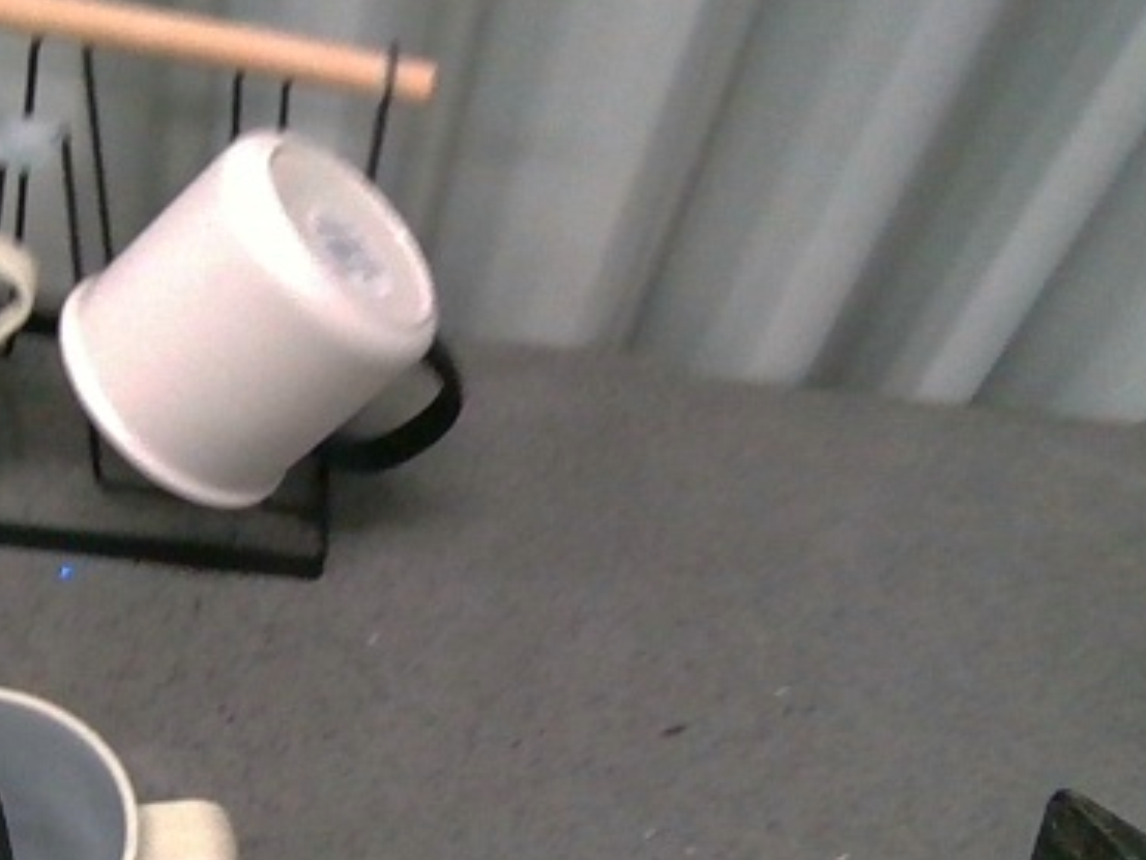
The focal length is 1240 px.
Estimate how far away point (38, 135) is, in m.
0.369
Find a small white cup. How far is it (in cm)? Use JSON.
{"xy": [268, 299], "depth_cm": 35.9}
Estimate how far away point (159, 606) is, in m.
0.458
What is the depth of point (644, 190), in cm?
58.7
